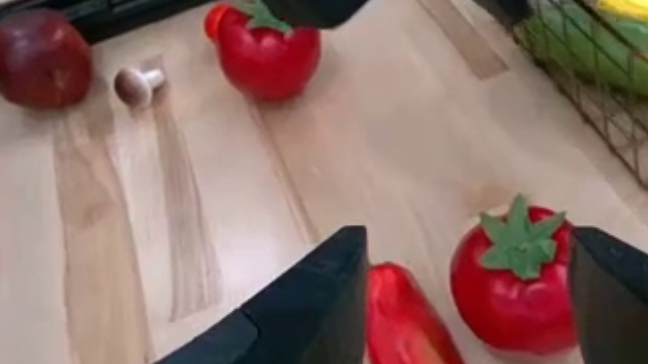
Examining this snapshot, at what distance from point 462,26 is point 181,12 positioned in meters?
0.24

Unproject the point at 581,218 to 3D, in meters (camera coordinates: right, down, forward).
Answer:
(0.143, 0.021, 0.343)

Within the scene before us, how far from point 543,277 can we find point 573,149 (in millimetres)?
139

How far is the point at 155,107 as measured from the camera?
48.3cm

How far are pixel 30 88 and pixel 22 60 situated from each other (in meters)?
0.02

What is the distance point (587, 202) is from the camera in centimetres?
34.8

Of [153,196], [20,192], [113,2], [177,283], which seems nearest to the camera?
[177,283]

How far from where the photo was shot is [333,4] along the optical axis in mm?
257

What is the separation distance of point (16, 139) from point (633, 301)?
48.8 cm

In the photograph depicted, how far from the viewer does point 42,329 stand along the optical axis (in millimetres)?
386

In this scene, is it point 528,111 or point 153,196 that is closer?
point 528,111

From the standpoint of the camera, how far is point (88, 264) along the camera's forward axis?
40.7cm

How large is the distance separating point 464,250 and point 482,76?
17.9cm

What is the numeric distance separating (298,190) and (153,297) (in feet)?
0.33

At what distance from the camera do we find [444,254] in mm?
350

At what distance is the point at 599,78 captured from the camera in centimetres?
38.0

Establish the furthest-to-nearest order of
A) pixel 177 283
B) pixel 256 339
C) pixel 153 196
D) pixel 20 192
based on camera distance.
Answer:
pixel 20 192, pixel 153 196, pixel 177 283, pixel 256 339

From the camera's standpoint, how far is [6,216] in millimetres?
447

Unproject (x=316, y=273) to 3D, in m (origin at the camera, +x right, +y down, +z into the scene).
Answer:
(-0.001, 0.012, 0.089)

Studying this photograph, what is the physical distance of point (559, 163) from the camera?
0.37 m

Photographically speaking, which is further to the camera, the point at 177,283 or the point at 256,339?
the point at 177,283

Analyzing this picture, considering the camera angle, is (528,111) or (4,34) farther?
(4,34)

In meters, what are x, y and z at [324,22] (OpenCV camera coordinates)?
(0.001, -0.066, 0.264)
